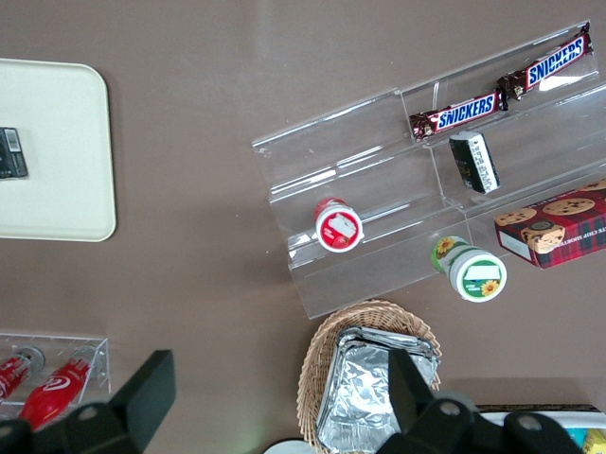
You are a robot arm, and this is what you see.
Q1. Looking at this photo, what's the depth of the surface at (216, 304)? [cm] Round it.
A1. 62 cm

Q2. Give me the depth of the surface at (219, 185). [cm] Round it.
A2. 57 cm

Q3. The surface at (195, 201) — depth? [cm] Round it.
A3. 58 cm

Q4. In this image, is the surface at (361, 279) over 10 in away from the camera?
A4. yes

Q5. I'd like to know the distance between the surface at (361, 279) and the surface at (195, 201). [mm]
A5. 278 mm

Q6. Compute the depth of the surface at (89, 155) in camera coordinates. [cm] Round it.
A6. 55 cm

